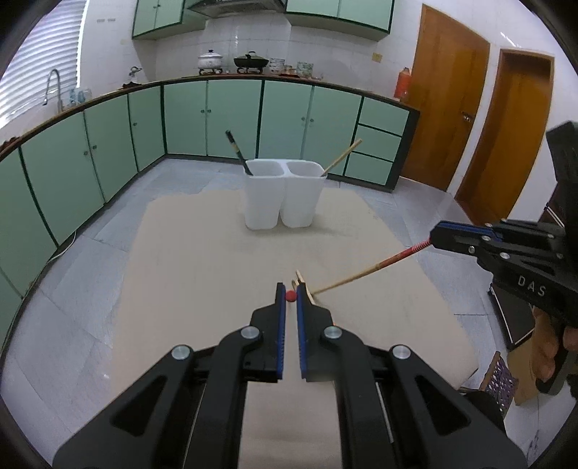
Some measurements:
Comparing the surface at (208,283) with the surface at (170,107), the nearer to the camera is the surface at (208,283).
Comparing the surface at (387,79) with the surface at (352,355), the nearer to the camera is the surface at (352,355).
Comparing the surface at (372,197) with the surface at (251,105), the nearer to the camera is the surface at (251,105).
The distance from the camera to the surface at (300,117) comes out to 1.48 meters.
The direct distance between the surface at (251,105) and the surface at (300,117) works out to 0.38 meters.
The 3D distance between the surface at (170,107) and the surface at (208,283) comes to 1.90 meters.
